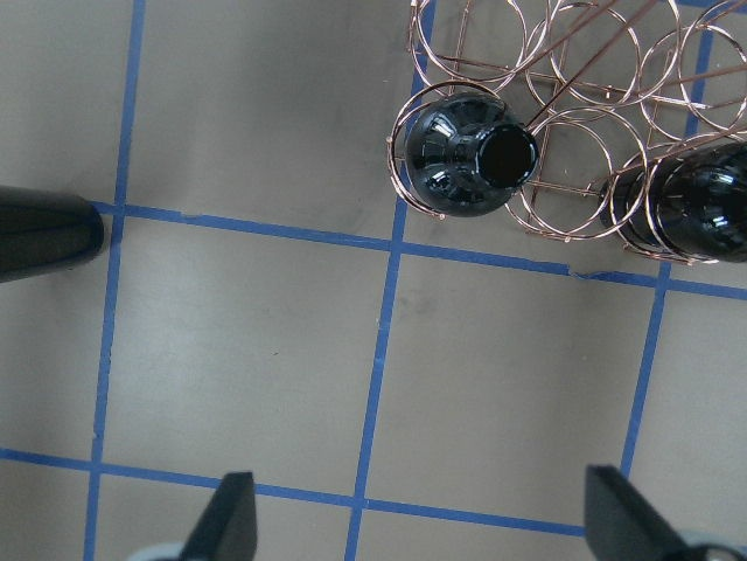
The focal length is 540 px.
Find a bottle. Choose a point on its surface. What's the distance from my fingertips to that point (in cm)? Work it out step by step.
Where the fingertips would meet: at (415, 476), depth ~ 16.0 cm
Bottle: at (50, 230), depth ~ 40.0 cm
Ahead = object depth - fingertip depth = 40.0 - 16.0 = 24.0 cm
Right of the fingertips ~ -25.2 cm
Down from the fingertips ~ -9.4 cm
Total distance = sqrt(ahead**2 + right**2 + down**2) = sqrt(24.0**2 + (-25.2)**2 + (-9.4)**2) = 36.0 cm
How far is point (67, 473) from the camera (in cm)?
50.2
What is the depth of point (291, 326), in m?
0.486
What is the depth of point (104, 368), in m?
0.491
